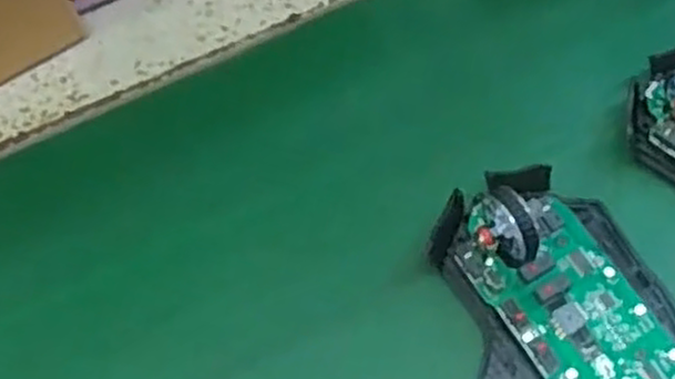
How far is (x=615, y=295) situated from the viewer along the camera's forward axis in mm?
284

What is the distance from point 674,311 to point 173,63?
0.226 m

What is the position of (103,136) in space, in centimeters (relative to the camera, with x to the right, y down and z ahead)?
(-9.6, -2.1, 34.5)

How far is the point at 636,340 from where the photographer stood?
0.905 ft

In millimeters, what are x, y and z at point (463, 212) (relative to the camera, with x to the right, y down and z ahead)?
(48, 9, 303)

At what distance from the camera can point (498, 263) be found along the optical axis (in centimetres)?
29.2

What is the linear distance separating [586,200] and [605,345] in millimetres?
59

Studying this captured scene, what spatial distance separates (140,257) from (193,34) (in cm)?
10.2

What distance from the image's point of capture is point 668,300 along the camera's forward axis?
287 mm

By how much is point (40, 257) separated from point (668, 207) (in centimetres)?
24.4

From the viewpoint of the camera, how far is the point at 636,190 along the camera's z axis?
0.309 metres

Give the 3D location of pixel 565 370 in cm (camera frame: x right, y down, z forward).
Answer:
(7.9, 6.3, 27.3)

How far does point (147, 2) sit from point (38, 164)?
0.291 feet

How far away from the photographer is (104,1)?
378 millimetres

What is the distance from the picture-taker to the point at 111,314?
31.4 centimetres

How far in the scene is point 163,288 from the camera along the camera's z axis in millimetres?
317

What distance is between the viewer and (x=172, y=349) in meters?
0.307
